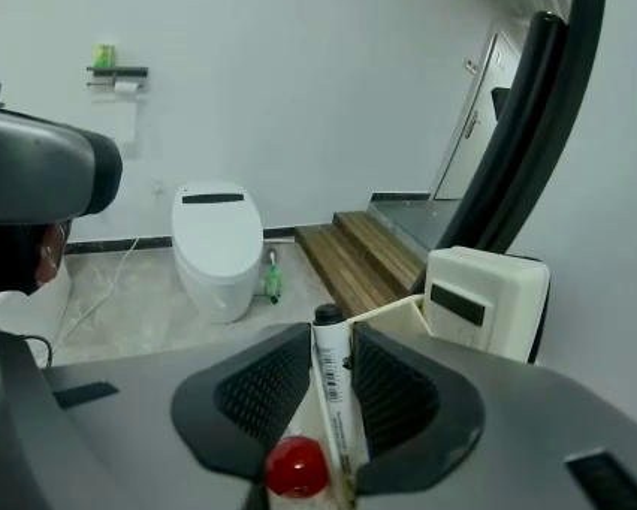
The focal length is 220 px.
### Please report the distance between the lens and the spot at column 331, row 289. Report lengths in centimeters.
roughly 137.2cm

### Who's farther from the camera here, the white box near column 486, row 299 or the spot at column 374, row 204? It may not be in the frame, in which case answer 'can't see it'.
the spot at column 374, row 204

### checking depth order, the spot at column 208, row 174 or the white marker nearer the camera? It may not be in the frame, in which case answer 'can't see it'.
the white marker

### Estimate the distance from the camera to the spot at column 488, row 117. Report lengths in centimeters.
roughly 178.5cm

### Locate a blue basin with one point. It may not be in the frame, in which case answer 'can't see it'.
can't see it

